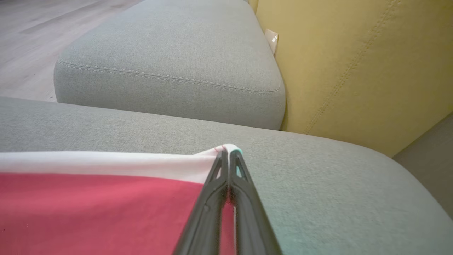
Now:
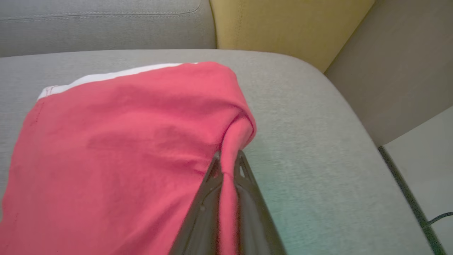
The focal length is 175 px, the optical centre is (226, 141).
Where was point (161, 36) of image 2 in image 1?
[244, 107]
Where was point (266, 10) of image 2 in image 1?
[355, 105]
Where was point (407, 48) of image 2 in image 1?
out of view
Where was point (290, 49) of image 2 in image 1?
[367, 138]
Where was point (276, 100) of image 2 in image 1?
[400, 215]
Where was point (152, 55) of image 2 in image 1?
[261, 139]
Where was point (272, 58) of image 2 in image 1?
[370, 156]
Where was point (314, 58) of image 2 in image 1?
[387, 149]
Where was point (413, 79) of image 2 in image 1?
out of view
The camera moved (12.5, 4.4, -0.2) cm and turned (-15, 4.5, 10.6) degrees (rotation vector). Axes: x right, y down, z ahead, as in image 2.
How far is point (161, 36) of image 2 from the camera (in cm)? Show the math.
Match in image 1: (244, 107)
Lens distortion: small
Without the rotation = (244, 107) rotated by (15, -4.5, -10.6) degrees = (220, 54)
Disparity in x = 220 - 161 = 59 px
Pixels from centre = 220 - 226 = -6 px
Depth = (focal length * move right - pixels from centre * move ahead) / disparity = (175 * 12.5 - (-6) * (-0.2)) / 59 = (2187.5 - 1.2) / 59 = 2186.3 / 59 = 37.1 cm
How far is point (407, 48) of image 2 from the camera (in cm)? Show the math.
Match in image 1: out of view, so can't triangulate
Depth ~ 31.7 cm
